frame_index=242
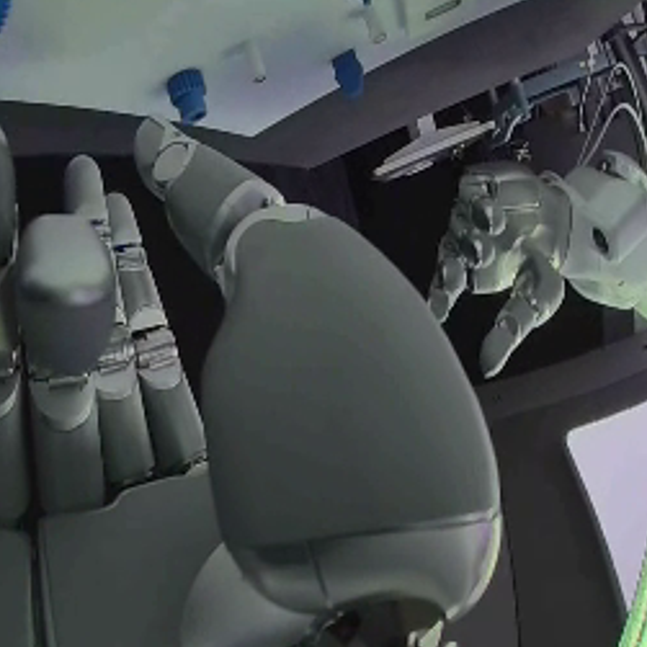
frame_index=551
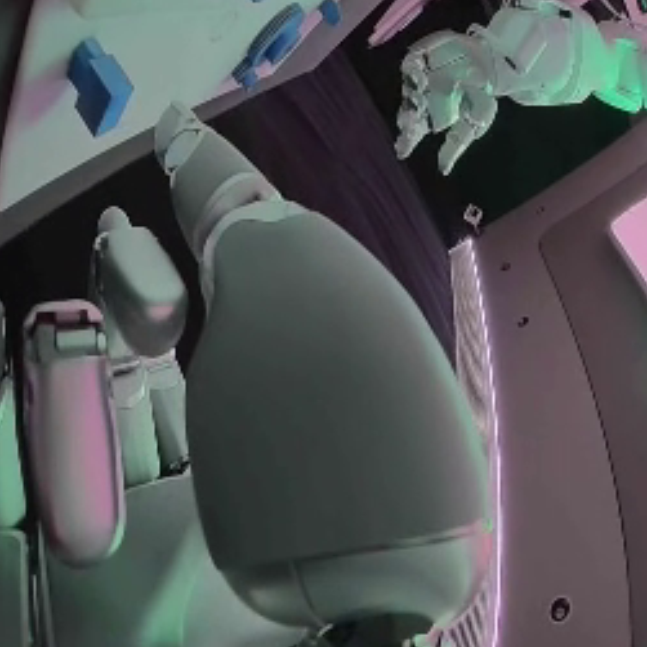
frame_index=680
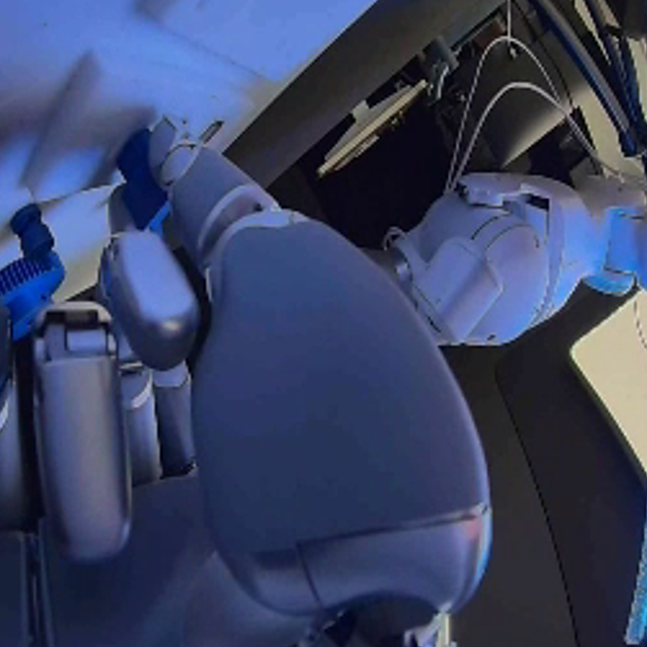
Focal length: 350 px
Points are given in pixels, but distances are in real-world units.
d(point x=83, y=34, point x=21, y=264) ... 112 mm.
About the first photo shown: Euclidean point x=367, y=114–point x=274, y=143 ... 140 mm.
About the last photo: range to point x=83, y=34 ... 60 mm.
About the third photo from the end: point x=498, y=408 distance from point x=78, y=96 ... 2971 mm.
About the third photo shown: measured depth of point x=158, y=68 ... 93 mm.
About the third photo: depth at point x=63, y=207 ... 121 mm.
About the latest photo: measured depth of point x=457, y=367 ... 2774 mm.
